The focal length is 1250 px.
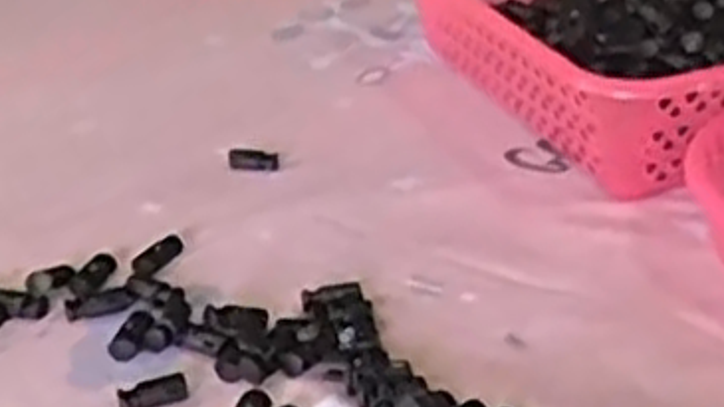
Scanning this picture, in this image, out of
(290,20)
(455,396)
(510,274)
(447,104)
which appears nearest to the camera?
(455,396)

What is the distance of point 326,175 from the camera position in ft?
2.19

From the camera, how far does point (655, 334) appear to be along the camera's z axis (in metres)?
0.52

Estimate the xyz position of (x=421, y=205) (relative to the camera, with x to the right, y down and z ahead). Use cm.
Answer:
(3.0, 0.1, 63.2)

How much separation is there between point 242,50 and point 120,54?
84 millimetres

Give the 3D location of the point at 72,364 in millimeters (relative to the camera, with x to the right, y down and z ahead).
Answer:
(-121, 67, 528)

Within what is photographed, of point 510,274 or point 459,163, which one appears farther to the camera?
point 459,163

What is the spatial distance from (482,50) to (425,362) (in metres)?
0.25

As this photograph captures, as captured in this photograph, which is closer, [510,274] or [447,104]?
[510,274]

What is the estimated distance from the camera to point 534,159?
0.67 m

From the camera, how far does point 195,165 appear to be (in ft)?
2.24

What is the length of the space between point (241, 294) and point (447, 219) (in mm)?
116

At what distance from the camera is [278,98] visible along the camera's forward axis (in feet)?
2.51

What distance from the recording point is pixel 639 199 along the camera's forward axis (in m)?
0.63

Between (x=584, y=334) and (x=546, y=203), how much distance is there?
12.6cm

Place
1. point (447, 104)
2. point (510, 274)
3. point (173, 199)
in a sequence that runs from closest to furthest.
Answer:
point (510, 274) < point (173, 199) < point (447, 104)

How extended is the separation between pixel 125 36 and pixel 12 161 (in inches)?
6.87

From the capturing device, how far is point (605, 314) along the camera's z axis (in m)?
0.53

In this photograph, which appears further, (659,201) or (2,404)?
(659,201)

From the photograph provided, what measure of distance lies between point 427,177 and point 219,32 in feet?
0.86

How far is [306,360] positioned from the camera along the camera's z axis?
51.0 centimetres

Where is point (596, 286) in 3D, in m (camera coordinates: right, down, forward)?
(0.105, 0.037, 0.551)

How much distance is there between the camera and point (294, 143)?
70.4cm
